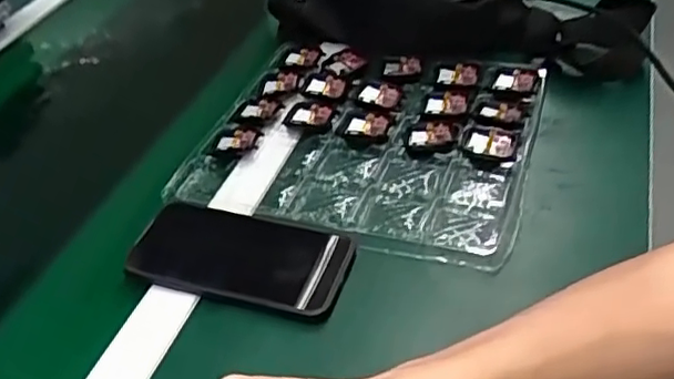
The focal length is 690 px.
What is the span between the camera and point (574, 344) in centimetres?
37.5

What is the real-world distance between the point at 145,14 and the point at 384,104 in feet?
2.070

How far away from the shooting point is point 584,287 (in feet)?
1.348

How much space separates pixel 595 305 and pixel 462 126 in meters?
0.246

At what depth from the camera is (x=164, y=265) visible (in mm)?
504

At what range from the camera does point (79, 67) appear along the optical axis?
1022 millimetres

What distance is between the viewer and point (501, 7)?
2.179 feet

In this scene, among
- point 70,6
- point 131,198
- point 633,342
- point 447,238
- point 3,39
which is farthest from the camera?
point 70,6

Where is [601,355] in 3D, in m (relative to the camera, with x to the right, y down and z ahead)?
(0.144, 0.091, 0.375)

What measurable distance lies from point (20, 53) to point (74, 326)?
1.543ft

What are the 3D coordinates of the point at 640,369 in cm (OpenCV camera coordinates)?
(16.7, 9.9, 38.0)

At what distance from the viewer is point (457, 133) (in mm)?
594

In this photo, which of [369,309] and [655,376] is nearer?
[655,376]

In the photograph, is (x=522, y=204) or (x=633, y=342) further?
(x=522, y=204)

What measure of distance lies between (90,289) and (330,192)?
25.4 centimetres

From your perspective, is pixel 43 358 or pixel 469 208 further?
pixel 43 358

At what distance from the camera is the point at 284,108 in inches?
25.61

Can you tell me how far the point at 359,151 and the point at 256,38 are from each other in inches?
10.31

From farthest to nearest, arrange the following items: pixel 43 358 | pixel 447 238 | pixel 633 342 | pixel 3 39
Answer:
pixel 3 39
pixel 43 358
pixel 447 238
pixel 633 342

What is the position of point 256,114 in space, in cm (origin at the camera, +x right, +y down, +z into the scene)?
(-7.6, -7.1, 65.0)

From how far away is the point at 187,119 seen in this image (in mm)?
803

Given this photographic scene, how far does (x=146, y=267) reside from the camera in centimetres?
50.2

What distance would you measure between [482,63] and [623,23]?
0.132 metres
